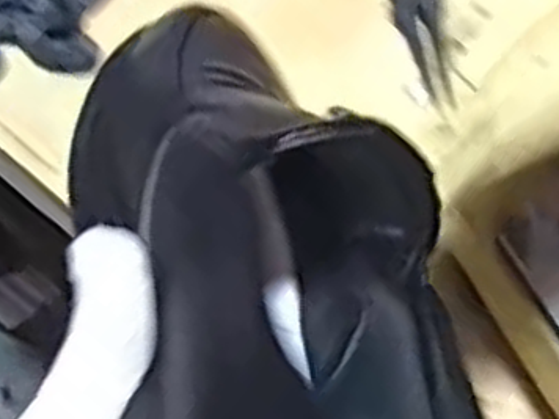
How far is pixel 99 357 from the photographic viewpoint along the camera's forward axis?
1.009ft

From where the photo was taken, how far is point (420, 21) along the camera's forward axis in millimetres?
518

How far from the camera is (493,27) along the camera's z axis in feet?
1.681

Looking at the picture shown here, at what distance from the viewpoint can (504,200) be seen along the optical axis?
40.0cm

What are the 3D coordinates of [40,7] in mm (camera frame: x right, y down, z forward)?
(-110, -94, 534)

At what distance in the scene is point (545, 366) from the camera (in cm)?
39.1

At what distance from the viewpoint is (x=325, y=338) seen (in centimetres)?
38.3

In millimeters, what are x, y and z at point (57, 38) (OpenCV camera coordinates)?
(-102, -80, 537)

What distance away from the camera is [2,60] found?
1.767 ft

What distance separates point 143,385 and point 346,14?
0.874 ft

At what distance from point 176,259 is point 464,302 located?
0.154 metres

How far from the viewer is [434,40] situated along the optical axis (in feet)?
1.676

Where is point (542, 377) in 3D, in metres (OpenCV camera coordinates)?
(0.092, 0.059, 0.393)

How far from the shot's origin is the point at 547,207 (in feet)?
1.261
